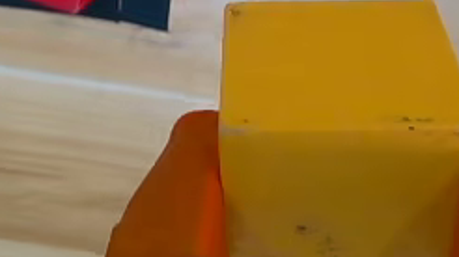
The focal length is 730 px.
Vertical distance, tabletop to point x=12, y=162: 0 mm
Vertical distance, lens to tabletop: 281 mm
